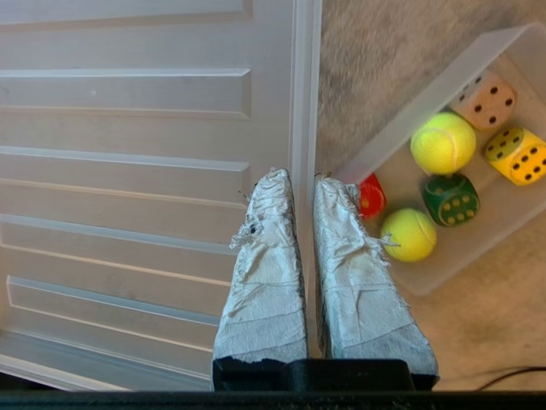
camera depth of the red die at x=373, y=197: 0.410 meters
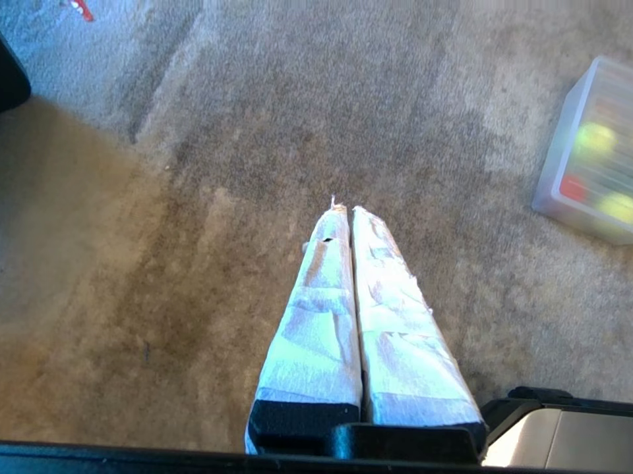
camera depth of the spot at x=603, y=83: 0.696 meters
